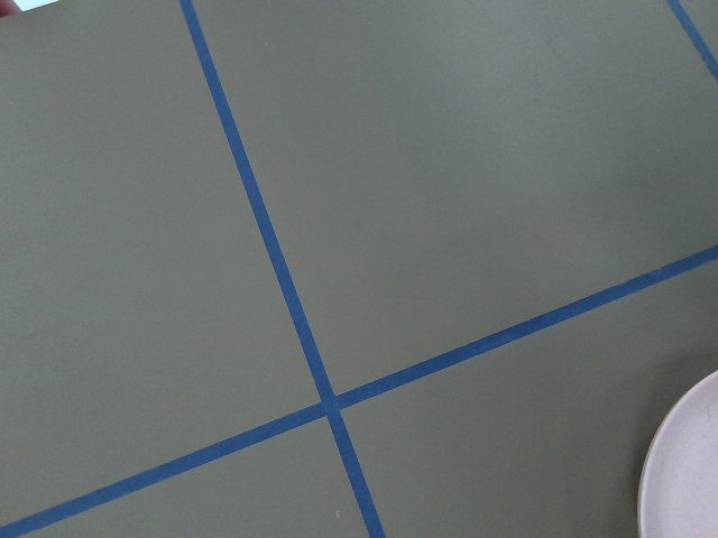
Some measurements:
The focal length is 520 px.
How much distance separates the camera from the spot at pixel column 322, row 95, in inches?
I'd say 16.8 in.
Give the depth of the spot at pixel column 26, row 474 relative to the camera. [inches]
Looks like 13.9 in.
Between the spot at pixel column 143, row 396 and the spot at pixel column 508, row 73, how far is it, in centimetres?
Estimated: 38.2 cm.
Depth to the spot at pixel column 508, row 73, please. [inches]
Maybe 17.2 in.
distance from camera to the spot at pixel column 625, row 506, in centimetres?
Roughly 35.7 cm from the viewpoint.
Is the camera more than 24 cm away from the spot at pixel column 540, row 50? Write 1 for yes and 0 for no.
1
